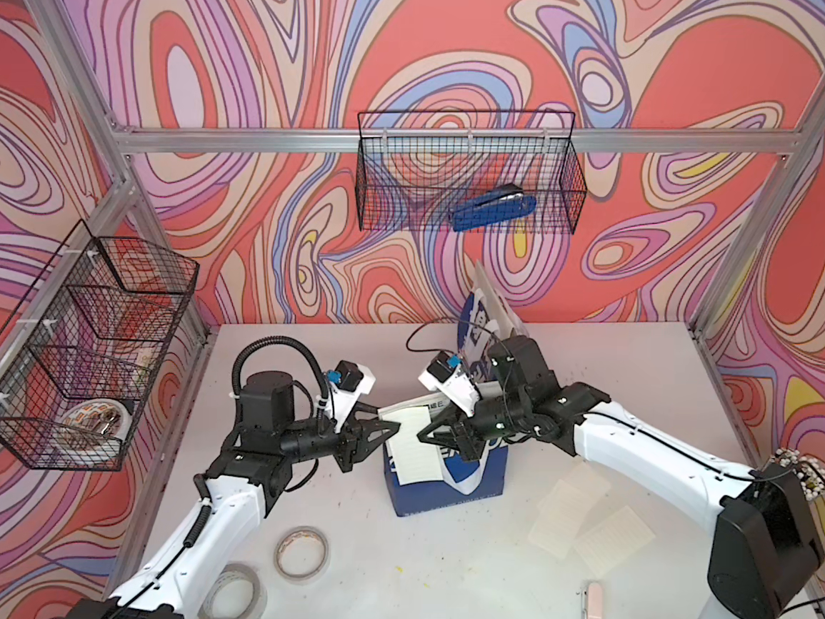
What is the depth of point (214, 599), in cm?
83.9
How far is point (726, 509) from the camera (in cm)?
47.3
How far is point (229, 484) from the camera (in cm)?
57.4
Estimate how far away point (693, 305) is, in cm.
122.8
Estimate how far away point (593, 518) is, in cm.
93.2
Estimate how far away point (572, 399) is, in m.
0.63
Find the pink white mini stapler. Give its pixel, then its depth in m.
(594, 591), 0.820 m
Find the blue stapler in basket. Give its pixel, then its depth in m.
(503, 204), 0.908 m
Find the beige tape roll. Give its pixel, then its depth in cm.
(301, 553), 89.0 cm
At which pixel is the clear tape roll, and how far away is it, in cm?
(236, 602), 83.3 cm
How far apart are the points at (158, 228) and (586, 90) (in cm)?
83.1
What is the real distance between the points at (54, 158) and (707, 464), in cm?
97.4
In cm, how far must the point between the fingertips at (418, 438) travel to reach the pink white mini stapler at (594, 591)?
36.8
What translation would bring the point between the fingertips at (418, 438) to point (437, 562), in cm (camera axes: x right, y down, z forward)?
3.1, 21.9, 9.2
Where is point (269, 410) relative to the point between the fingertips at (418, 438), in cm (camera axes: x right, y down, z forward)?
-17.5, -5.2, -16.3
